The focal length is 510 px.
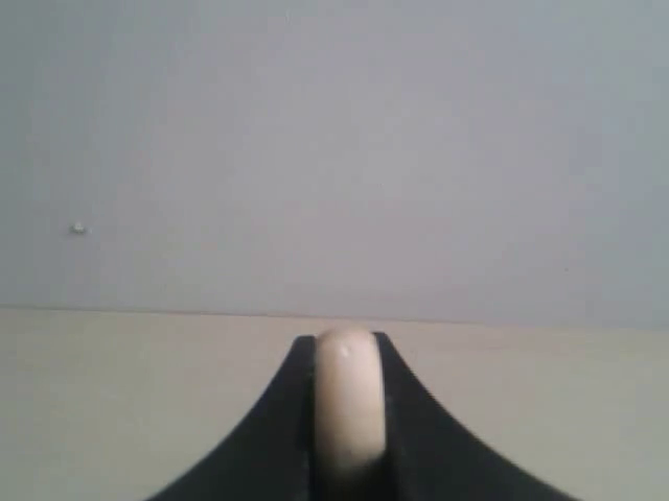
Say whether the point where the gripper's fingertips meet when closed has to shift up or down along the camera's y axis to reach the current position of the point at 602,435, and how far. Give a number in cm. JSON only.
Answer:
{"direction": "down", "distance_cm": 14.7}

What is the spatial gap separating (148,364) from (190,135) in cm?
26.6

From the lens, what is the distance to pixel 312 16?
436 millimetres

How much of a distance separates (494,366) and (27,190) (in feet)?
1.789

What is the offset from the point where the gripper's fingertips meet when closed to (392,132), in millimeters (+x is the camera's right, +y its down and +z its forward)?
(56, -123, 359)

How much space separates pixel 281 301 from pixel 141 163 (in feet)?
0.723

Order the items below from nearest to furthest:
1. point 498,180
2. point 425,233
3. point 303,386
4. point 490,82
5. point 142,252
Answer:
1. point 303,386
2. point 490,82
3. point 498,180
4. point 425,233
5. point 142,252

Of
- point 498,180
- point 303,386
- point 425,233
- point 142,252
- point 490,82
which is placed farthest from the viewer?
point 142,252

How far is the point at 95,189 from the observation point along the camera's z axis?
1.869 ft

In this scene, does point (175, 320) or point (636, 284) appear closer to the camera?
point (636, 284)

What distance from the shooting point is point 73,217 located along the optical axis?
23.46 inches

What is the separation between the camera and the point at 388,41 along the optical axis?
1.432 feet

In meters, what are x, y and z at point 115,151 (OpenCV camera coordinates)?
(-0.226, -0.082, 0.541)

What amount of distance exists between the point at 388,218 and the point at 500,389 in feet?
0.656

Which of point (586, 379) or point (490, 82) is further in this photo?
point (586, 379)

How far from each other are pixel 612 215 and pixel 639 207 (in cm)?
2.3

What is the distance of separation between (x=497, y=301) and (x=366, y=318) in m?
0.149

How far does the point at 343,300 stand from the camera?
0.599 metres

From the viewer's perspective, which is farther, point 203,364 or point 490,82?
point 203,364

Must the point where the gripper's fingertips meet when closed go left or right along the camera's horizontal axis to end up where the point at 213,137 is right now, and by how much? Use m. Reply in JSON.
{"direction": "left", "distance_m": 0.118}

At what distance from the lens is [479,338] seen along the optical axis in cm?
56.9

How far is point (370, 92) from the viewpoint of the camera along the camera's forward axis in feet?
1.518

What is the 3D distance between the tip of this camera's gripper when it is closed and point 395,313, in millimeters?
487

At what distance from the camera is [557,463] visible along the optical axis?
434 millimetres

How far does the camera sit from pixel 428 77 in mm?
447

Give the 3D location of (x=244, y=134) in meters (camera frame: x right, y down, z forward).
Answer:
(-0.087, -0.094, 0.505)

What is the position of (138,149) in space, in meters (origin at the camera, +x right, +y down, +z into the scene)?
(-0.200, -0.083, 0.534)
